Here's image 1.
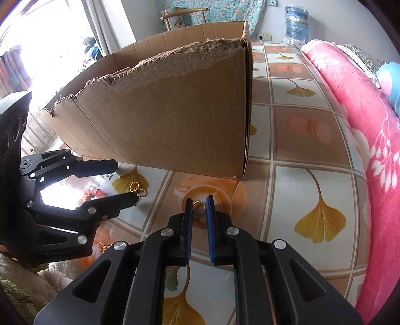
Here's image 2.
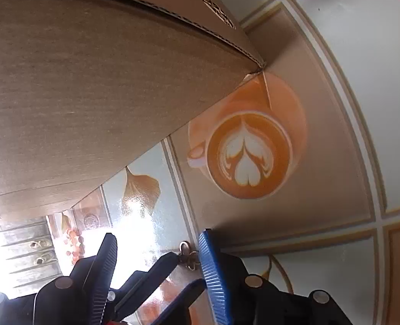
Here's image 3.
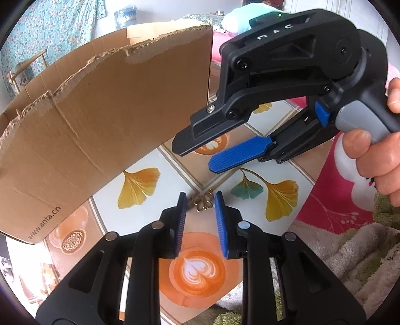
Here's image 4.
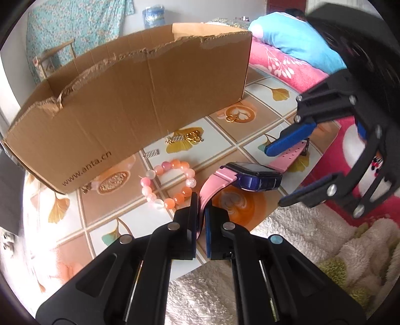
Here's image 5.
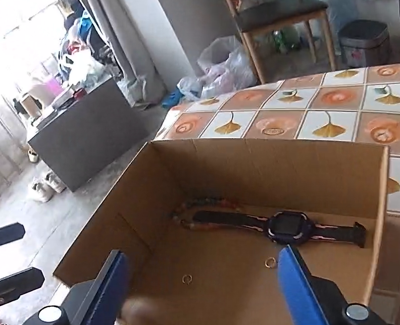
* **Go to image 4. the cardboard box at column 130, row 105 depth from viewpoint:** 12.9 centimetres
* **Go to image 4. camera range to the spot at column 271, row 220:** 14.2 centimetres
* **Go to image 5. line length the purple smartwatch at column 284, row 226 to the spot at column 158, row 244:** 18.5 centimetres
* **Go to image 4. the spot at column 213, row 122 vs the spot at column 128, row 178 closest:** The spot at column 128, row 178
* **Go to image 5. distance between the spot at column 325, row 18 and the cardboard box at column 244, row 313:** 129.1 centimetres
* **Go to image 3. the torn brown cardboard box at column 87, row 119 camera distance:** 8.3 centimetres
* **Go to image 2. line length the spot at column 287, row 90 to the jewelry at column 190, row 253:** 10.5 centimetres
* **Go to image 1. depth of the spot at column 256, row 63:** 28.8 centimetres
